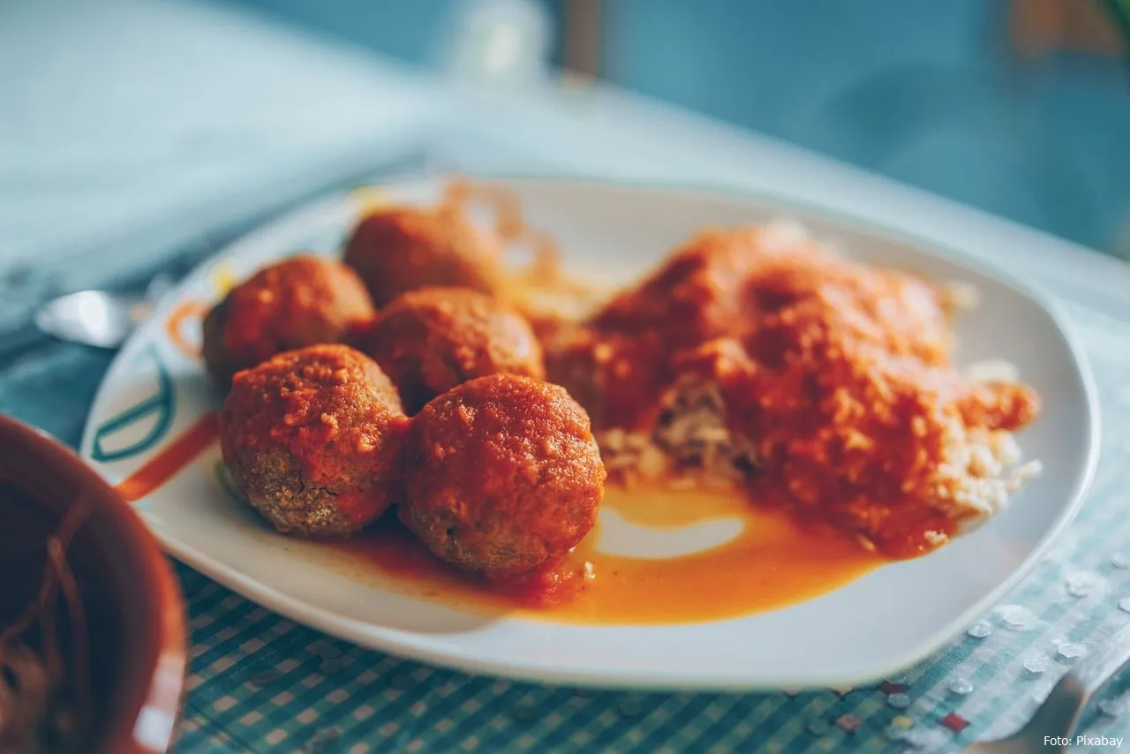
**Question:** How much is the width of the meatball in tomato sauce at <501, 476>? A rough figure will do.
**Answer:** The physical width of the meatball in tomato sauce at <501, 476> comes out to 0.05 meters.

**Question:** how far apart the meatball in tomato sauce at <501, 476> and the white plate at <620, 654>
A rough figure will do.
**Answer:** The actual distance between the meatball in tomato sauce at <501, 476> and the white plate at <620, 654> is close to 0.05 meters.

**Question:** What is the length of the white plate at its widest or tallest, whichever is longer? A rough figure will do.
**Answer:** From one end to the other, the white plate is roughly 0.24 meters.

